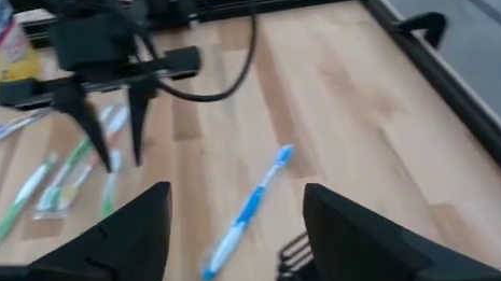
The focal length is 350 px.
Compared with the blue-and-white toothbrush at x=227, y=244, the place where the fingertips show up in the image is higher.
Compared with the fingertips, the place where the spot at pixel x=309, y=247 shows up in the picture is lower.
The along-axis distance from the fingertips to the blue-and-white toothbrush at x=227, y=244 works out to 19.2cm.
